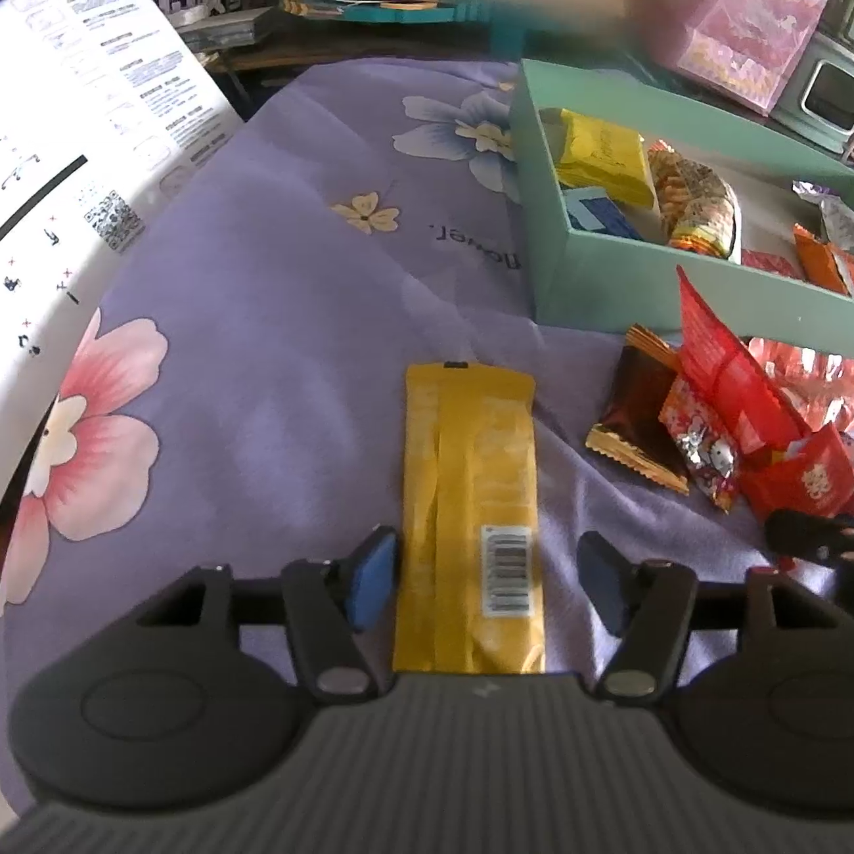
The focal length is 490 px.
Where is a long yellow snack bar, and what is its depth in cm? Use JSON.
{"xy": [471, 576], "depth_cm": 14.9}
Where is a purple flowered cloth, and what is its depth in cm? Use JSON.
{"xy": [350, 241], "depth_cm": 23.6}
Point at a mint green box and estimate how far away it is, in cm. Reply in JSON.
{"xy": [606, 283], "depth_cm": 20.9}
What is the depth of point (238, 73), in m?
0.393
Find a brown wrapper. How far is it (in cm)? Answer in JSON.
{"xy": [631, 434], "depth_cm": 19.6}
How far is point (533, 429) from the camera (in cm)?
18.3
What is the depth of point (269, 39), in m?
0.408
